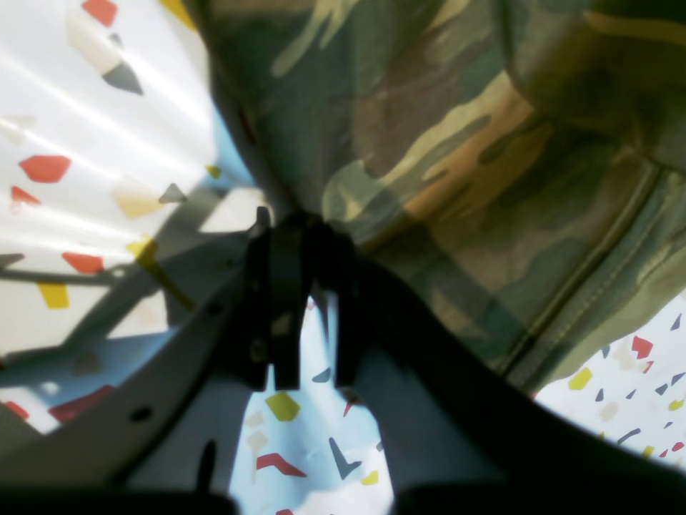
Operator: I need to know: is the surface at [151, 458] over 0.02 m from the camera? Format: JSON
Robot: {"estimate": true}
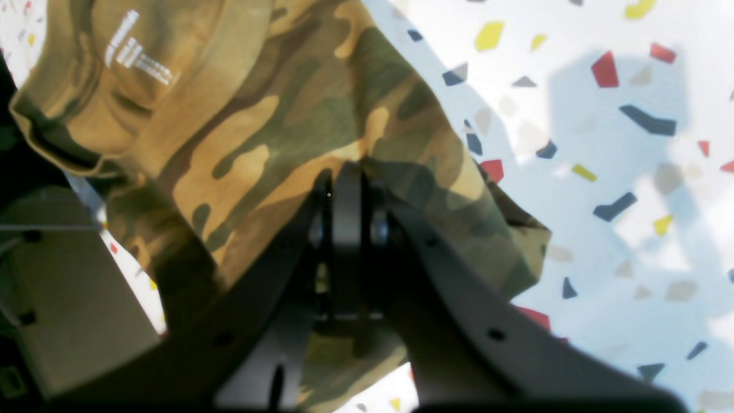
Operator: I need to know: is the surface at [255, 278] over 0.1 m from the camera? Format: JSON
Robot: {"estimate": false}
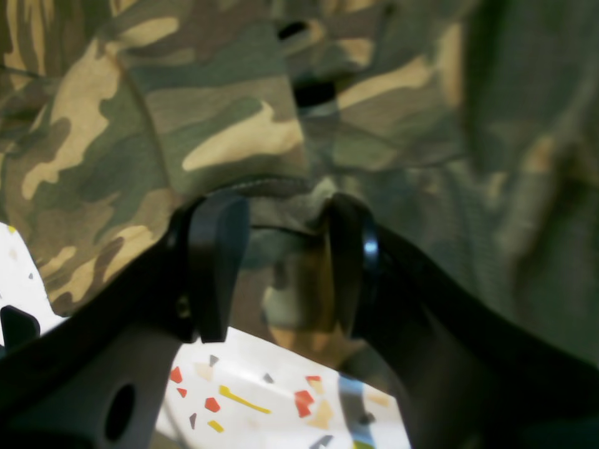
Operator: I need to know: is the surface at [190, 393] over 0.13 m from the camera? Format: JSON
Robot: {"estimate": true}
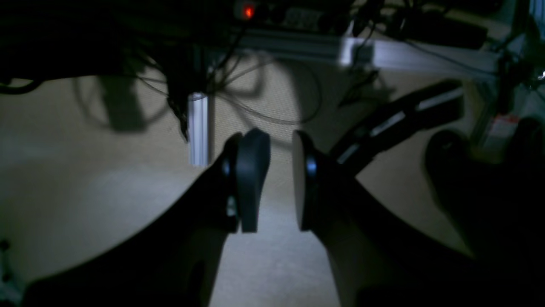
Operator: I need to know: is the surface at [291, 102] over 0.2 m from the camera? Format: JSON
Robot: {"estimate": true}
